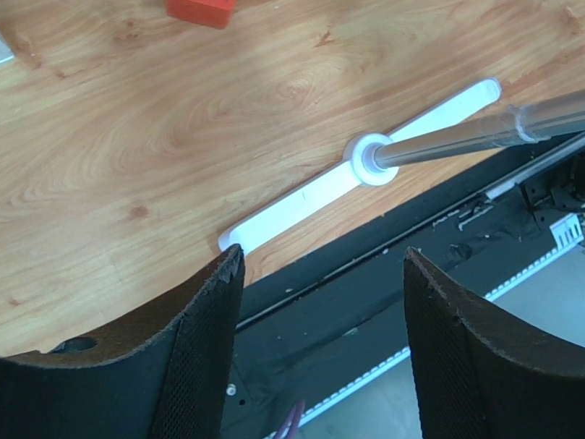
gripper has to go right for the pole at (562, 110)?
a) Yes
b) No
a
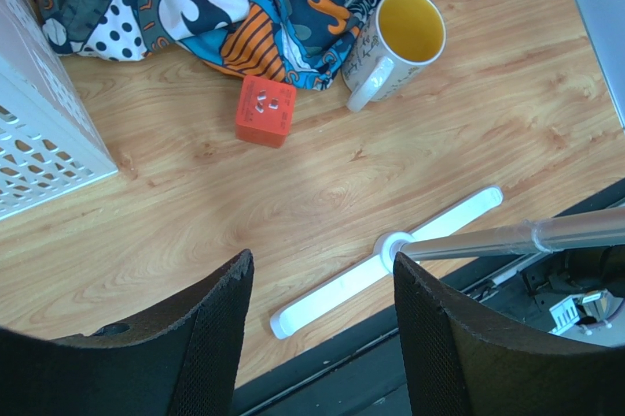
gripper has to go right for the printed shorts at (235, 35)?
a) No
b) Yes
a
